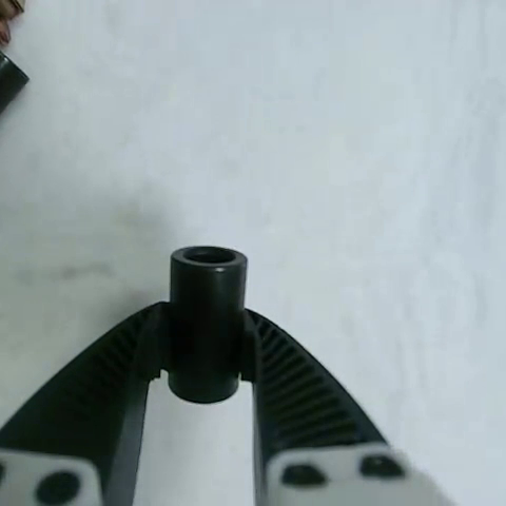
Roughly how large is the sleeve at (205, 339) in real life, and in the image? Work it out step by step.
Actual span ≈ 4.3 cm
Edges: (203, 403), (210, 247)
Span in pixels = √((210 − 203)² + (403 − 247)²) = 156 px
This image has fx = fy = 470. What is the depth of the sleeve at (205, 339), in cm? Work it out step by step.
Distance = focal length × actual span ÷ span in pixels = 470 × 4.3 ÷ 156 = 13.0 cm
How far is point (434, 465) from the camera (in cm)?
15.7
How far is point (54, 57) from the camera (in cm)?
15.5
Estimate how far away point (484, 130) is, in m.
0.16
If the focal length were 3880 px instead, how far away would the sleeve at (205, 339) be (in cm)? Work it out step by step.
Distance = focal length × actual span ÷ span in pixels = 3880 × 4.3 ÷ 156 = 106.9 cm
